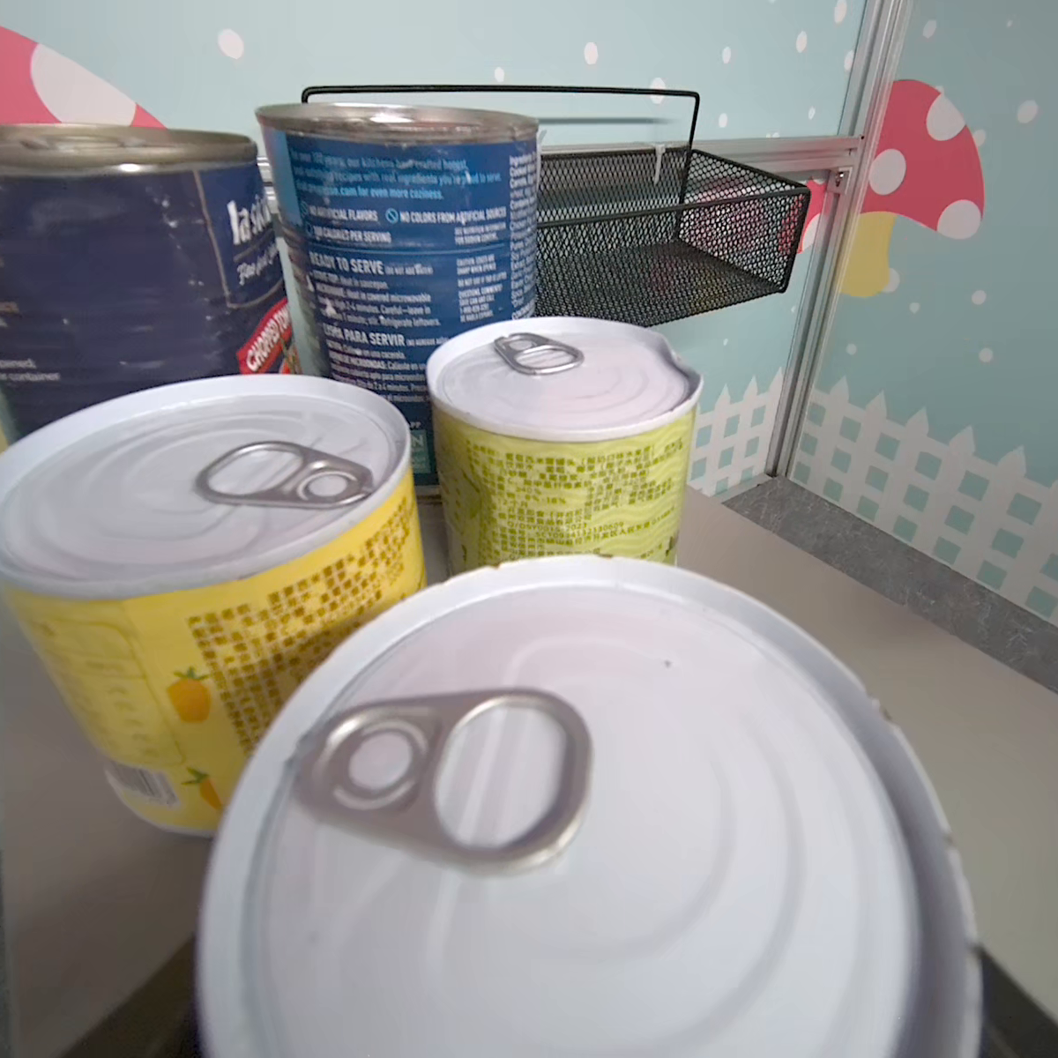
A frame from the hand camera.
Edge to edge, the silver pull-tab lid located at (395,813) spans 1.8 cm.
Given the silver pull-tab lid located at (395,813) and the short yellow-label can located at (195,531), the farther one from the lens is the short yellow-label can.
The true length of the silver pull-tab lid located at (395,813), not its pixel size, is 3.2 cm.
